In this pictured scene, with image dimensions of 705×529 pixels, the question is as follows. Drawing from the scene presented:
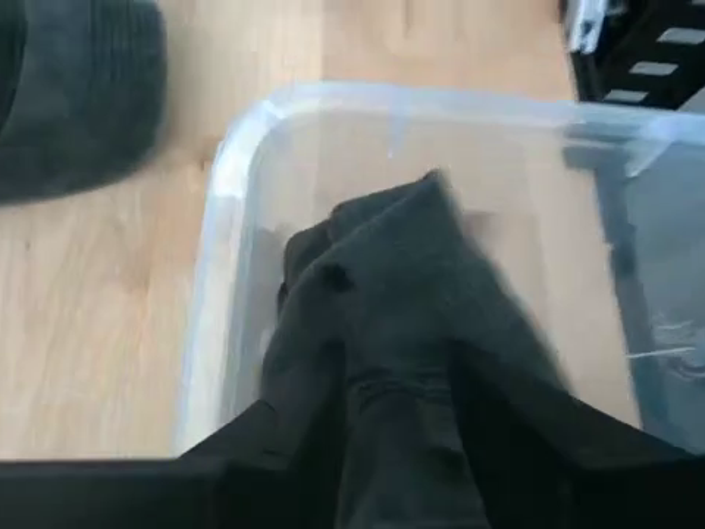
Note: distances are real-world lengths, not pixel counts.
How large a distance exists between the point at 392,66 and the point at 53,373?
28.2cm

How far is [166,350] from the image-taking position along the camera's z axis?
0.248 metres

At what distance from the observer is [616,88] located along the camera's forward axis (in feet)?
1.755

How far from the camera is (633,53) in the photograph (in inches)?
19.18

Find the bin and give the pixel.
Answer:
[229,191]

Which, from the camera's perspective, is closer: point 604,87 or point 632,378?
point 632,378

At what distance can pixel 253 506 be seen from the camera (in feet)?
0.138

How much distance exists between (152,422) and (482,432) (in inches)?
7.83

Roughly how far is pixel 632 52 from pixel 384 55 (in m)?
0.310

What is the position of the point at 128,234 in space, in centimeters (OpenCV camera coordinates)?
(-12.8, -1.7, 26.9)

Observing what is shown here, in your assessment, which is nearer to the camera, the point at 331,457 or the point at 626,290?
the point at 331,457

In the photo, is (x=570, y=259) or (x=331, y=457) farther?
(x=570, y=259)

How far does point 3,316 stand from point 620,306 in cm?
34.6

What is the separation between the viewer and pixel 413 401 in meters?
0.108

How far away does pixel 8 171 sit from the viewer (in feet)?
0.834

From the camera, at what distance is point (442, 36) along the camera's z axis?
0.349m

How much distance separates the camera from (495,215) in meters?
0.297

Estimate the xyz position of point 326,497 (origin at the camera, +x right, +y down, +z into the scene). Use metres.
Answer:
(-0.004, 0.038, 0.078)
